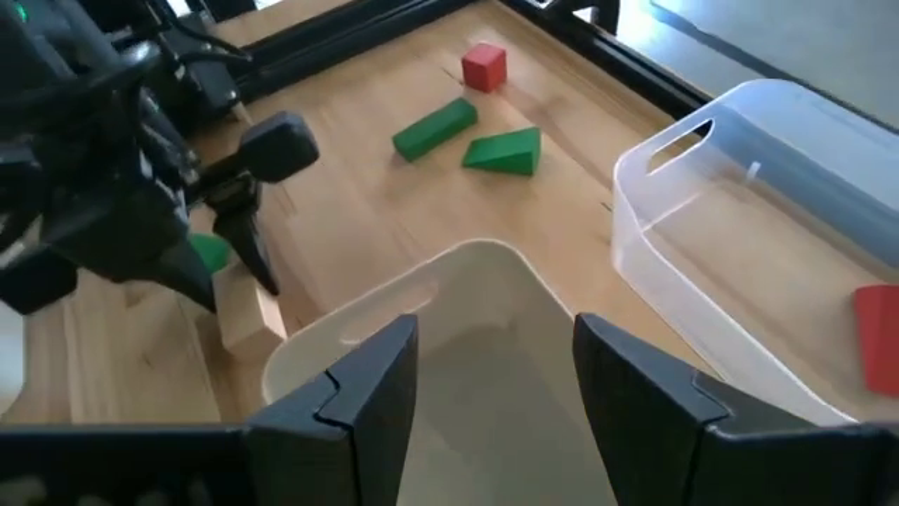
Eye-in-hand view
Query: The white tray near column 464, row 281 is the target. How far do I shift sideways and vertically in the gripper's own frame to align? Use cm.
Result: left 0.8 / down 5.0
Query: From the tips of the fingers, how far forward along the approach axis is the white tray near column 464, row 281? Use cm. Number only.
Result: 14.2
